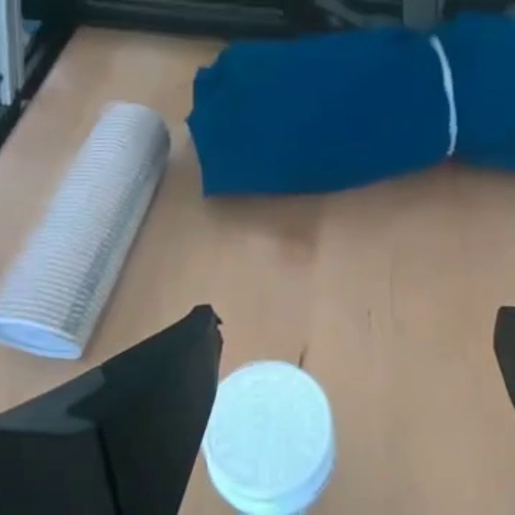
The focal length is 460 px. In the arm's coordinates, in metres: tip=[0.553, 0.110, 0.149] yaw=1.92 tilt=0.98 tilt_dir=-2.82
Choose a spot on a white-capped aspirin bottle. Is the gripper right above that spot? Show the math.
White-capped aspirin bottle: pixel (269, 432)
Where the gripper would land: (329, 466)
Gap right in the picture ≈ -0.024 m
Gap up in the picture ≈ -0.008 m (measured parallel to the ground, though from here the point appears above the landing spot)
Picture right, in the arm's axes = (cos(yaw), sin(yaw)) = (cos(1.92), sin(1.92)) = (-0.342, 0.940)
Picture up, in the arm's axes = (-sin(yaw), cos(yaw)) = (-0.940, -0.342)
Move = gap right × picture right + gap up × picture up = -0.024 × (-0.342, 0.940) + (-0.008) × (-0.940, -0.342) = (0.016, -0.020) m
New position = tip + move = (0.553, 0.110) + (0.016, -0.020) = (0.569, 0.090) m
Distance to move = √(0.016² + (-0.020)²) = 0.026 m
Lined up (within 0.02 m)? 0.026 ≥ 0.02, so no
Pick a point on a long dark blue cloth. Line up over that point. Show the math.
Long dark blue cloth: pixel (438, 93)
Where the gripper would land: (329, 466)
Gap right in the picture ≈ 0.070 m
Gap up in the picture ≈ 0.212 m
Picture right, in the arm's axes = (cos(yaw), sin(yaw)) = (cos(1.92), sin(1.92)) = (-0.342, 0.940)
Picture up, in the arm's axes = (-sin(yaw), cos(yaw)) = (-0.940, -0.342)
Move = gap right × picture right + gap up × picture up = 0.070 × (-0.342, 0.940) + 0.212 × (-0.940, -0.342) = (-0.223, -0.007) m
New position = tip + move = (0.553, 0.110) + (-0.223, -0.007) = (0.330, 0.103) m
Distance to move = √((-0.223)² + (-0.007)²) = 0.223 m
Lined up already (within 0.02 m)? 0.223 ≥ 0.02, so no
